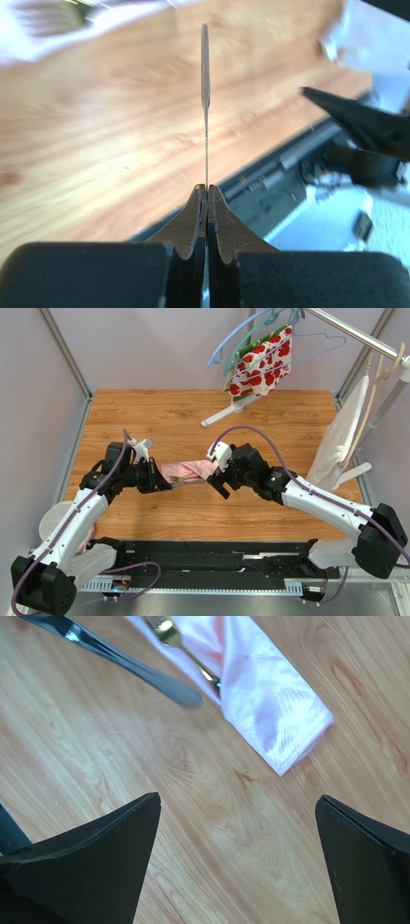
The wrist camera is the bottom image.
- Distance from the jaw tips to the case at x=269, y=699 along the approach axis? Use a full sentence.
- The forward distance from the fingertips along the approach axis to the case at x=269, y=699 is 14.7 cm.
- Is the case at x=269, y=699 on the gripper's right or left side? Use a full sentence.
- Compared with the jaws, the case at x=269, y=699 is off to the right.
